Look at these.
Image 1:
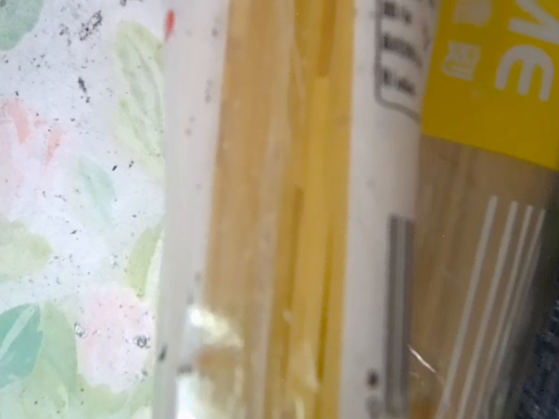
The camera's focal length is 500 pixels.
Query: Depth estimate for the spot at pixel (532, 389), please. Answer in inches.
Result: 5.9 inches.
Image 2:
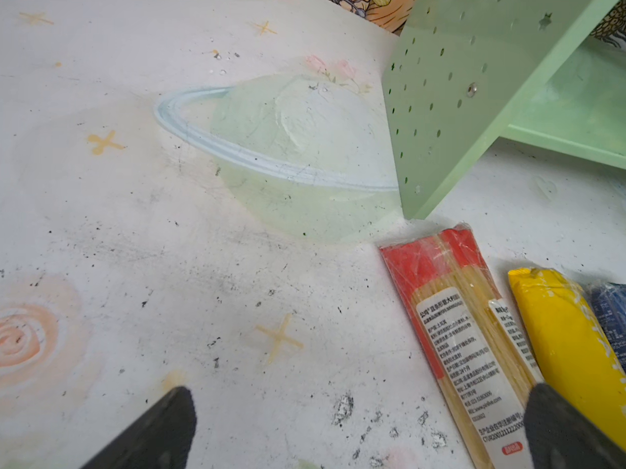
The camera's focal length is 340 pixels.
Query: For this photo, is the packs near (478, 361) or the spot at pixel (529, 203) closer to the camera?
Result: The packs near (478, 361).
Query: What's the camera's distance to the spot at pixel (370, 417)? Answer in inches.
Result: 8.9 inches.
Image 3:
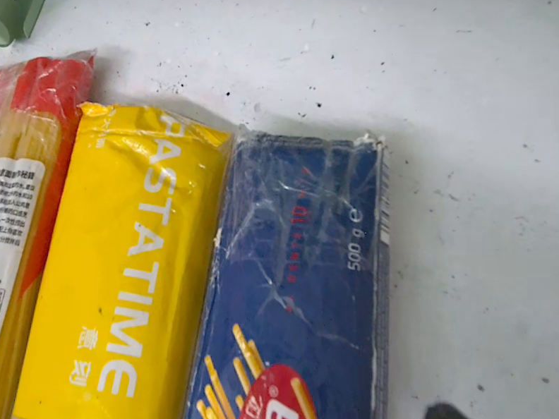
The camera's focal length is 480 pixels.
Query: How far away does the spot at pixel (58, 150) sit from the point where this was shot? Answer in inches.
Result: 9.5 inches.
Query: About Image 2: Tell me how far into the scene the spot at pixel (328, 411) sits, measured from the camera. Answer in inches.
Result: 8.8 inches.
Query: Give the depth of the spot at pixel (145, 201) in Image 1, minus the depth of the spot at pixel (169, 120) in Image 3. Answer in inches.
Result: -2.0 inches.
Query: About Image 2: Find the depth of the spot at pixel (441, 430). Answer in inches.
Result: 9.2 inches.
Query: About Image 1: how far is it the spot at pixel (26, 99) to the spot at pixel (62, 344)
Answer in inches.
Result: 3.6 inches.
